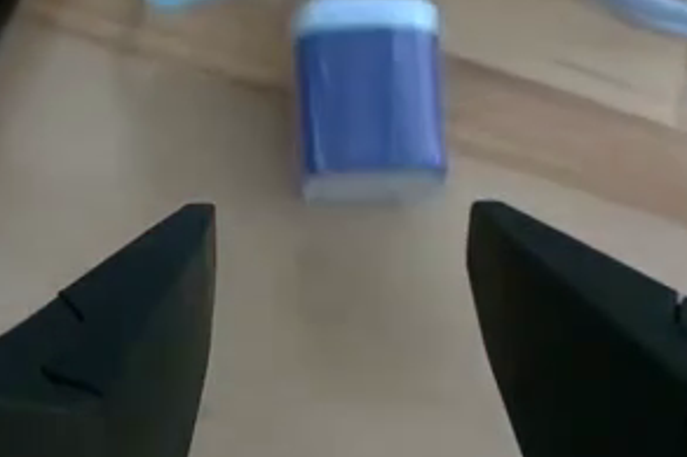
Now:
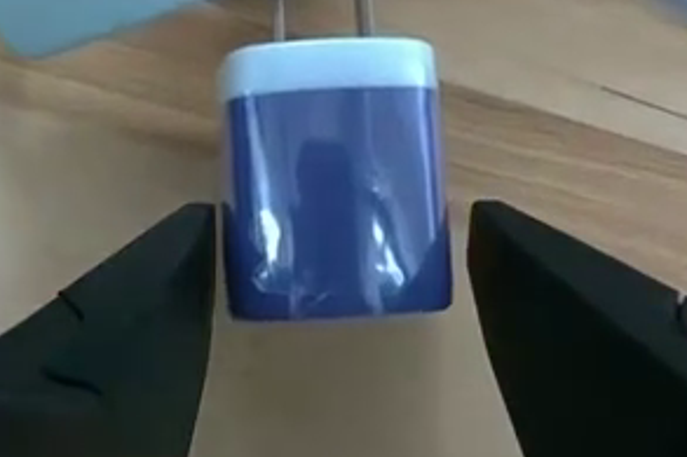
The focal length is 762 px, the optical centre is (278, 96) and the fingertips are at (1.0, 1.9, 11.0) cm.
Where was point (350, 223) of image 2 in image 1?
[379, 116]
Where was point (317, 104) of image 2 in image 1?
[358, 38]
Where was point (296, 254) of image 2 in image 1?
[347, 130]
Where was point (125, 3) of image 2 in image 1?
out of view
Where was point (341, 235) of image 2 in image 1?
[374, 122]
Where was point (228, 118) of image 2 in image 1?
[296, 54]
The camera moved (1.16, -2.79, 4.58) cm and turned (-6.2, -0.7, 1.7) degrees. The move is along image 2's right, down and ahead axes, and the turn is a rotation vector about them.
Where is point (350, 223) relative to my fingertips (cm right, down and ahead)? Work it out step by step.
Same point in image 1: (379, 116)
Lens distortion: small
With the camera's turn undone = (379, 116) rotated by (6.2, 0.7, -1.7) degrees = (388, 30)
Disparity in y = 30 - 223 = -193 px
Pixels from centre = 30 - 96 = -66 px
Depth = (focal length * move down - pixels from centre * move ahead) / disparity = (762 * (-2.79) - (-66) * 4.58) / (-193) = (-2125.98 - (-302.28)) / (-193) = -1823.7 / (-193) = 9.4 cm
Right of the camera = (x - centre x) * depth / focal length = (350 - 278) * 9.4 / 762 = 0.9 cm
Down from the camera = (y - centre y) * depth / focal length = (223 - 96) * 9.4 / 762 = 1.6 cm
From the fingertips = (right, down, depth) - fingertips = (0.9, 1.6, 9.4) - (1.0, 1.9, 11.0) = (-0.1, -0.3, -1.6) cm
Would closing now pinch that exact spot? yes
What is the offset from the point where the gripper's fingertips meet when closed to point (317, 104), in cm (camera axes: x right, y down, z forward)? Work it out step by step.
Same point in image 1: (358, 38)
Lens distortion: small
With the camera's turn undone = (358, 38) rotated by (6.2, 0.7, -1.7) degrees = (366, -49)
Disparity in y = -49 - 104 = -153 px
Pixels from centre = -49 - 96 = -145 px
Depth = (focal length * move down - pixels from centre * move ahead) / disparity = (762 * (-2.79) - (-145) * 4.58) / (-153) = (-2125.98 - (-664.1)) / (-153) = -1461.88 / (-153) = 9.6 cm
Right of the camera = (x - centre x) * depth / focal length = (317 - 278) * 9.6 / 762 = 0.5 cm
Down from the camera = (y - centre y) * depth / focal length = (104 - 96) * 9.6 / 762 = 0.1 cm
From the fingertips = (right, down, depth) - fingertips = (0.5, 0.1, 9.6) - (1.0, 1.9, 11.0) = (-0.5, -1.8, -1.4) cm
Would closing now pinch that exact spot? no
